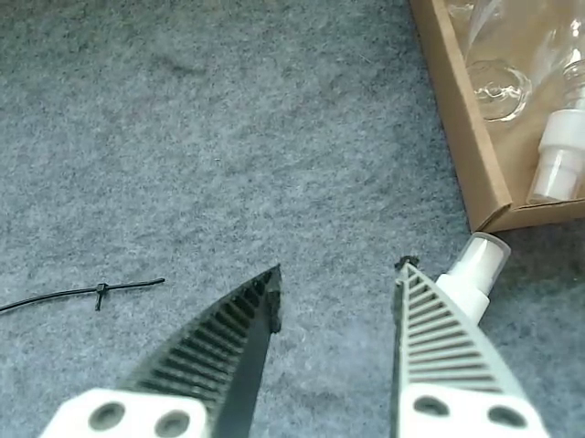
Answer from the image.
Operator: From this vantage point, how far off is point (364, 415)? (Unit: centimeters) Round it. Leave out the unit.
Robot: 18
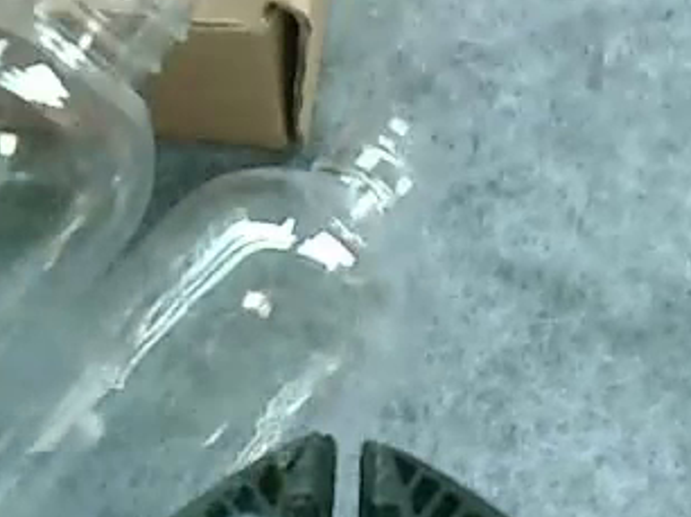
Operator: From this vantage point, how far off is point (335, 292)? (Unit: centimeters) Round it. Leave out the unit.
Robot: 17
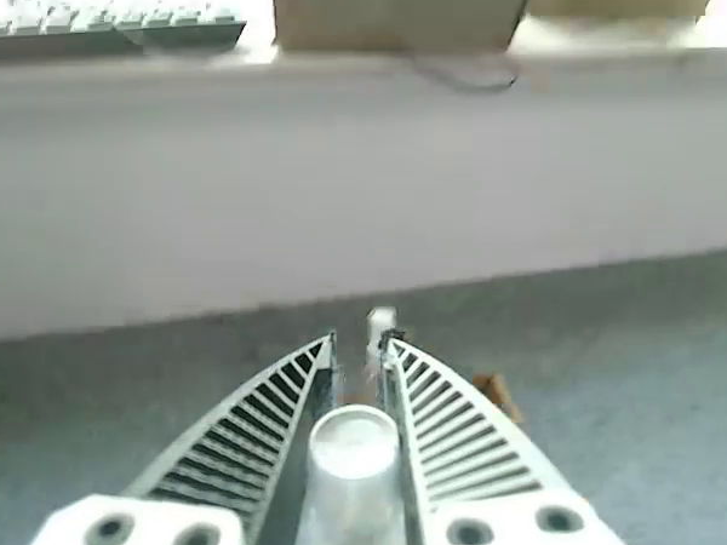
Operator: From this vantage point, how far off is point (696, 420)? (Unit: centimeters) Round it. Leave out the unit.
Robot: 49
